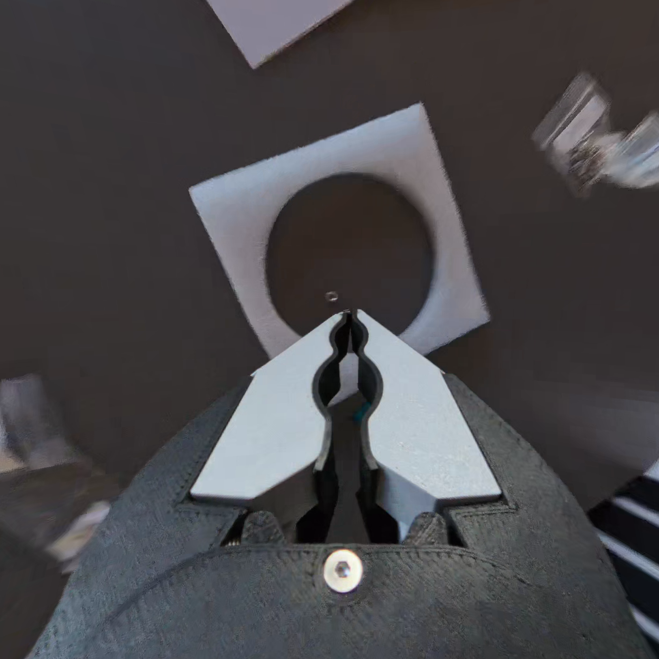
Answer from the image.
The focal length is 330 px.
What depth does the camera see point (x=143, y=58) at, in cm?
Approx. 14.7 centimetres
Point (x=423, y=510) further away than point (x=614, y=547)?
No
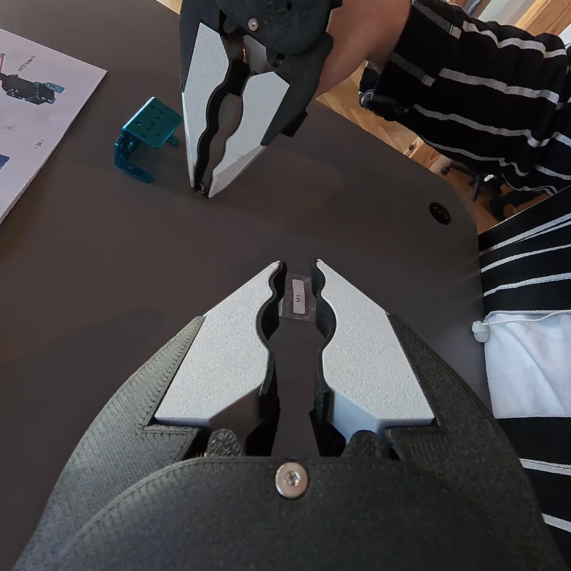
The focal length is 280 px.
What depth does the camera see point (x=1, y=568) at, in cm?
Approx. 12.2 centimetres
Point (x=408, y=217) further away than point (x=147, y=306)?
Yes
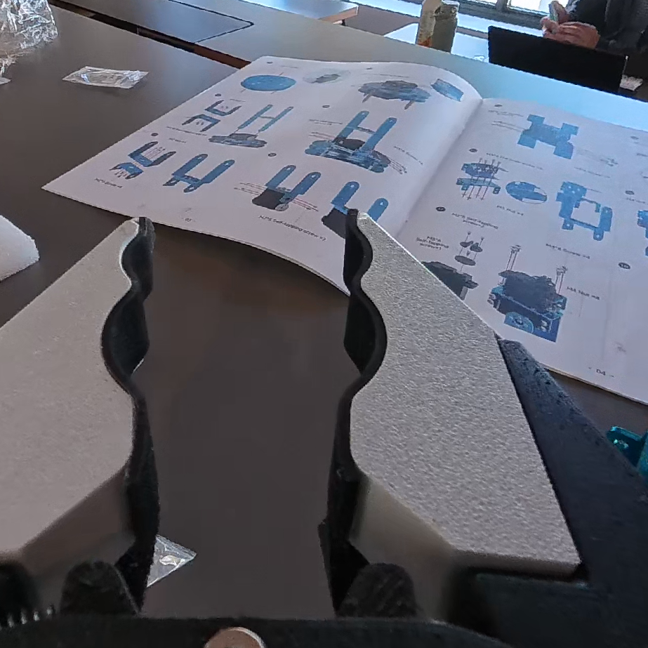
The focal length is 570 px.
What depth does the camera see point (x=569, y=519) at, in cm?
Approx. 7.3 centimetres
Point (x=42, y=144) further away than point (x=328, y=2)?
No
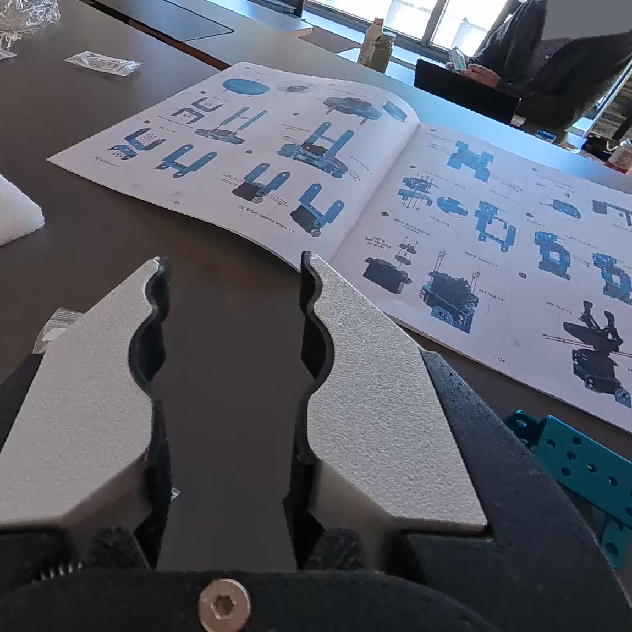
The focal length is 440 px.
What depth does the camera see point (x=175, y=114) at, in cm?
Approx. 35.9 centimetres
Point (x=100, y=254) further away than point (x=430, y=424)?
Yes
